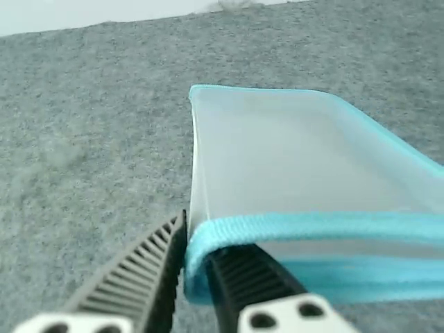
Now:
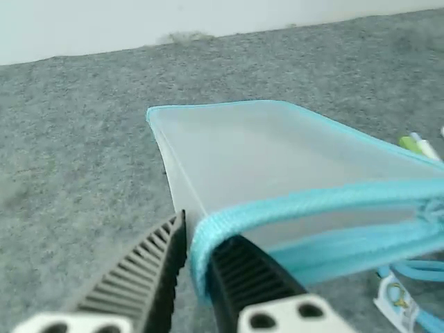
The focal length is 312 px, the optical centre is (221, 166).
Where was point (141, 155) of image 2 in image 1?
[190, 126]
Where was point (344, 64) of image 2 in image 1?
[404, 40]
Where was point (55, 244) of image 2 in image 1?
[113, 206]
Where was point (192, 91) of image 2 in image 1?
[241, 63]
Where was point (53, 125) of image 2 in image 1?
[106, 92]
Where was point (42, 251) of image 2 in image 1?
[102, 211]
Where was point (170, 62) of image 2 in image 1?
[218, 32]
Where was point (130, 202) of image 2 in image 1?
[181, 173]
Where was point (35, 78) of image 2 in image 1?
[86, 44]
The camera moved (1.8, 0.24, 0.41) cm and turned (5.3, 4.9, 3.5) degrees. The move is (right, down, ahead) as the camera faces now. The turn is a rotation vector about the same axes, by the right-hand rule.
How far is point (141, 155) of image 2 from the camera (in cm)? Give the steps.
Match in image 1: (190, 126)
Lens distortion: small
Without the rotation = (190, 126) rotated by (-5.3, -4.9, -3.5) degrees = (162, 158)
Disparity in x = 162 - 141 = 21 px
Pixels from centre = 162 - 221 = -59 px
Depth = (focal length * move right - pixels from centre * move ahead) / disparity = (312 * 1.8 - (-59) * 0.41) / 21 = (561.6 - (-24.19)) / 21 = 585.79 / 21 = 27.9 cm
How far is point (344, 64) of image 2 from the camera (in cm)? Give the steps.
Match in image 1: (404, 40)
Lens distortion: small
Without the rotation = (404, 40) rotated by (-5.3, -4.9, -3.5) degrees = (358, 68)
Disparity in x = 358 - 344 = 14 px
Pixels from centre = 358 - 221 = 137 px
Depth = (focal length * move right - pixels from centre * move ahead) / disparity = (312 * 1.8 - 137 * 0.41) / 14 = (561.6 - 56.17) / 14 = 505.43 / 14 = 36.1 cm
